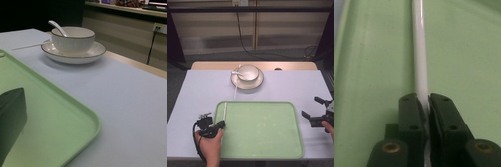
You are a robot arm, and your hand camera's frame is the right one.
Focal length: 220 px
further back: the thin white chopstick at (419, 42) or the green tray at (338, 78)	thin white chopstick
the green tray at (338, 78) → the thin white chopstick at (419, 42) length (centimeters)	5.5
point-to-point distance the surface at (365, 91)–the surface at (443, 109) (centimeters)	4.2
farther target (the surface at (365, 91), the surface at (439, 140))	surface at (365, 91)
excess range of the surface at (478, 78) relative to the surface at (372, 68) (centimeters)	4.1
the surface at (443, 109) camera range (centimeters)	8.8
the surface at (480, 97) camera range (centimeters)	15.2
